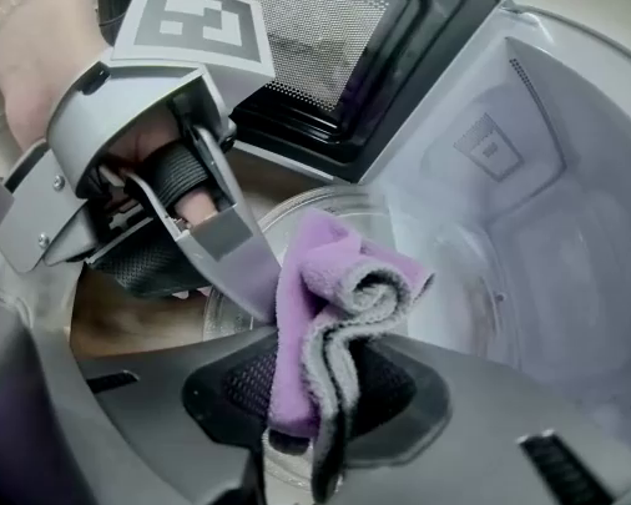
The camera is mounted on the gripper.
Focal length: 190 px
depth diff the surface at column 435, row 197 - the plate at column 220, row 317 (centimeters): 9.9
range to the surface at column 158, row 299 (centimeters): 13.0
nearest pick (the surface at column 236, row 393, the surface at column 404, row 79): surface at column 236, row 393
dist the surface at column 207, row 223 to the plate at column 220, row 317 (centimeters): 8.0
